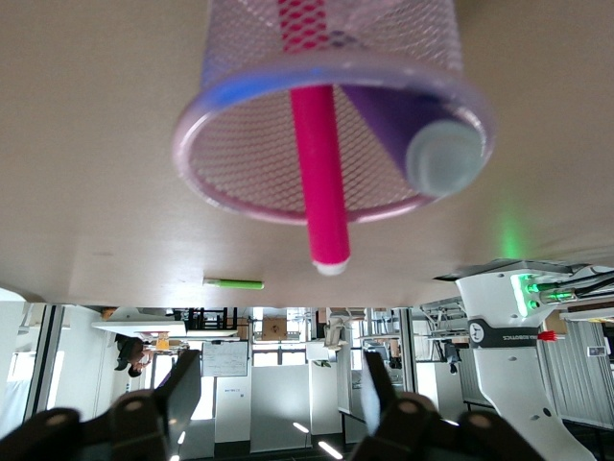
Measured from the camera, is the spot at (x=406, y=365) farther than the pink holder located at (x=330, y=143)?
Yes
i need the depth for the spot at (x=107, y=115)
Approx. 23.5cm
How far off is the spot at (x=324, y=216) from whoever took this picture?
Approx. 13.4cm
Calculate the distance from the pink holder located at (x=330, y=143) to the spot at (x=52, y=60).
Approx. 16.3cm
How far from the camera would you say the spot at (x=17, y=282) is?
Approx. 77.1cm
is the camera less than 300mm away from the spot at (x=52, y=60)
Yes
